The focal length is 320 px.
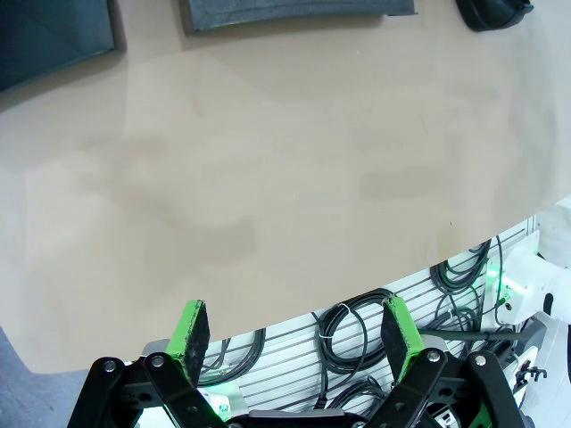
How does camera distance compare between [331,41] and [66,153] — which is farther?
[331,41]

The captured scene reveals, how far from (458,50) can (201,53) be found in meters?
0.324

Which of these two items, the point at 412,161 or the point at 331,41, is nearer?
the point at 331,41

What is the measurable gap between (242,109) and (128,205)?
0.474 ft

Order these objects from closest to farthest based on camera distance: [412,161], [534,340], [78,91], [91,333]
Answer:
[78,91]
[91,333]
[412,161]
[534,340]

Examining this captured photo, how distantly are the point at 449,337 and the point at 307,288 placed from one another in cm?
46.6

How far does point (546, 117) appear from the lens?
1.380 ft

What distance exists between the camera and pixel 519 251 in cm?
64.4

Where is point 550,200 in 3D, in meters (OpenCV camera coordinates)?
(0.513, -0.034, 0.468)

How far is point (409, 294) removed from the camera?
23.22 inches

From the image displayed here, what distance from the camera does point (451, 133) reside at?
36.7 cm

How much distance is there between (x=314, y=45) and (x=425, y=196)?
22.2 centimetres

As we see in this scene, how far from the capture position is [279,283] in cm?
34.8

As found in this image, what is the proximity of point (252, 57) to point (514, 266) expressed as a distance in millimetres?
719

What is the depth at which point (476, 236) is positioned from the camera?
419mm

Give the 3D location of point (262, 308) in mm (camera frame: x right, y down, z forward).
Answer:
(-24, 100, 349)

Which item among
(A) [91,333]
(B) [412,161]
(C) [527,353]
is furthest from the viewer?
(C) [527,353]

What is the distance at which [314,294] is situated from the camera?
36.3cm

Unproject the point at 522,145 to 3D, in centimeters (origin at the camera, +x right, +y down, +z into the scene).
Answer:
(38.5, -11.7, 41.2)

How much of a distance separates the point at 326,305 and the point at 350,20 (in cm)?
32.6

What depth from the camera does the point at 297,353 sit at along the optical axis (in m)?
0.545

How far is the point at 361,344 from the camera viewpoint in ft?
1.901

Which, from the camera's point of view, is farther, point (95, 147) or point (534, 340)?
point (534, 340)
